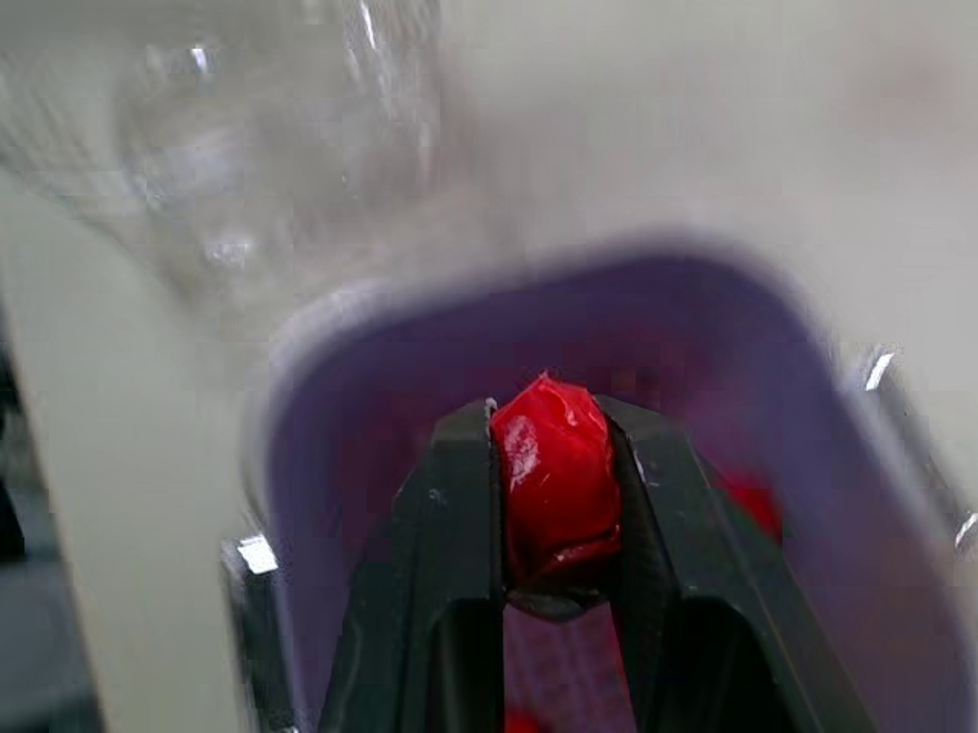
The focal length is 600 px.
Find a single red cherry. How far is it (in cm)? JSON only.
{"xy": [553, 466], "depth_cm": 7.3}
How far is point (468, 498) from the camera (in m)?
0.066
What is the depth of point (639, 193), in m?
0.228
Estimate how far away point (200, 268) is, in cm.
22.9
